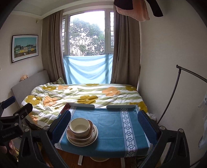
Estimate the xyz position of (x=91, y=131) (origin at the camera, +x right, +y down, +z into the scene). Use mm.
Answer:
(-70, 238, 390)

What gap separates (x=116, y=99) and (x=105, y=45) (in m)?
1.204

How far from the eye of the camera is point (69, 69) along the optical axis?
1786mm

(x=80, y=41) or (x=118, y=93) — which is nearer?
(x=118, y=93)

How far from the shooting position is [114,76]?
5.571 ft

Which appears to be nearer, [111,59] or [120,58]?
[120,58]

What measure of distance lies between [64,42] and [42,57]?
0.659 m

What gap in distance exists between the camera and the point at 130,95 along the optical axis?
3.952 ft

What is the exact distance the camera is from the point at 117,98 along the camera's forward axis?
118.7 centimetres

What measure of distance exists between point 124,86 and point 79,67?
1099 millimetres

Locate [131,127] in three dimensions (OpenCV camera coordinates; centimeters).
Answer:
(20.3, 27.9, 49.7)

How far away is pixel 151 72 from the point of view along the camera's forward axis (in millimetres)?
1068

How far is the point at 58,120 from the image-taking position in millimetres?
89

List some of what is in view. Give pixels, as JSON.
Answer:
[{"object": "dark curved stand", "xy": [173, 93]}]

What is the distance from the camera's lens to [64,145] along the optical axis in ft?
1.140

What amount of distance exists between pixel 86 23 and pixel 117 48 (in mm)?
1004

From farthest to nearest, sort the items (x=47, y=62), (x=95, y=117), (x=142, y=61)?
(x=47, y=62) > (x=142, y=61) > (x=95, y=117)

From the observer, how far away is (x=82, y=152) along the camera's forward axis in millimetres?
333
